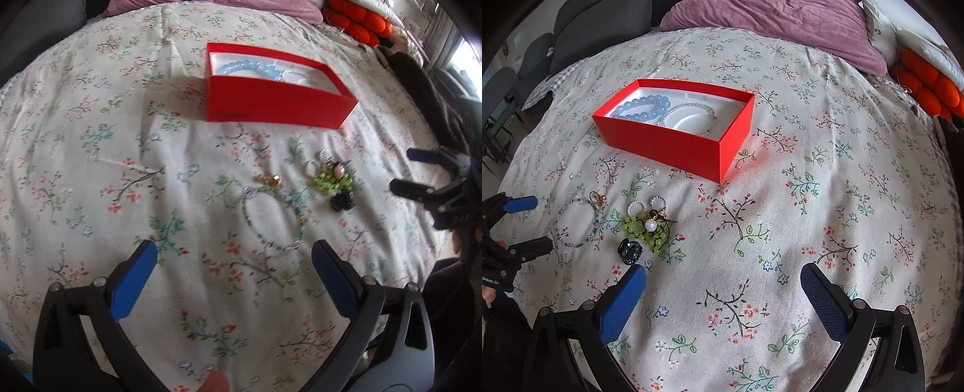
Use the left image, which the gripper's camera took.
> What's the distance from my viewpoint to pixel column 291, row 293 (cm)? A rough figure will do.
13
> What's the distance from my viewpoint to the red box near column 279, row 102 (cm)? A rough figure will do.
17
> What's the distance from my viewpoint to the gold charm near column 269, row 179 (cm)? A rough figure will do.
17
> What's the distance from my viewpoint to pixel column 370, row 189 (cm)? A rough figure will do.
18
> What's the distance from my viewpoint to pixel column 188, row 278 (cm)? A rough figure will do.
12
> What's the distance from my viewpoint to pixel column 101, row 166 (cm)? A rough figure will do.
14
